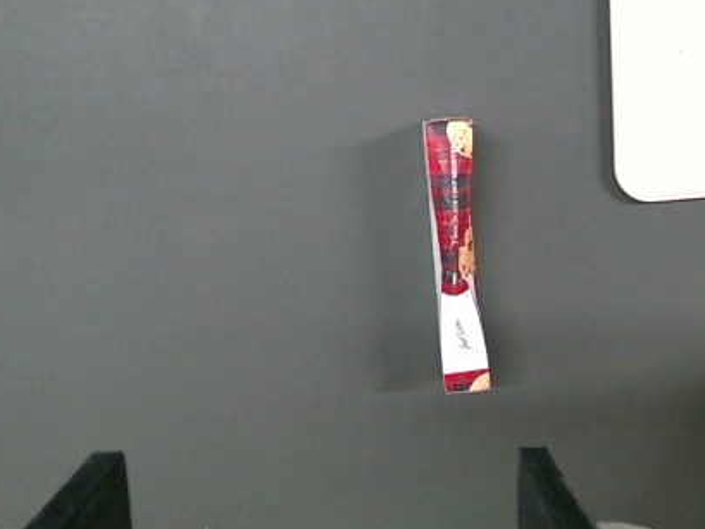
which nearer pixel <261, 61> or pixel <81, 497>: pixel <81, 497>
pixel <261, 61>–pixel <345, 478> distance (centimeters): 42
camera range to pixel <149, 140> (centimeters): 63
